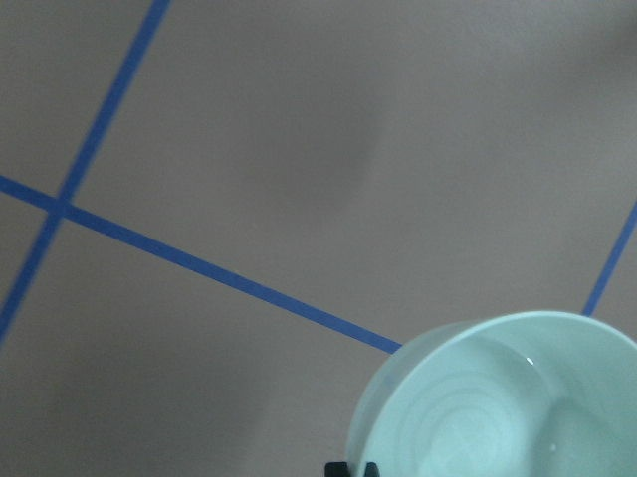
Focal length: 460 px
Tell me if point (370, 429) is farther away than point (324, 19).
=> no
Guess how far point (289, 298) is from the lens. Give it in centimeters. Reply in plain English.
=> Point (289, 298) sits 34.3 cm from the camera.
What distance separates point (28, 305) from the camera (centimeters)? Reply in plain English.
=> Relative to the camera, point (28, 305) sits at a depth of 31.3 cm.
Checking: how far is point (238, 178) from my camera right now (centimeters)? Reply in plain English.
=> Point (238, 178) sits 32.6 cm from the camera.
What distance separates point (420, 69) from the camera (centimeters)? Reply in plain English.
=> The camera is separated from point (420, 69) by 33.8 cm.
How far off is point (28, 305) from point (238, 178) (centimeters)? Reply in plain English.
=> The distance from point (238, 178) to point (28, 305) is 16.7 cm.
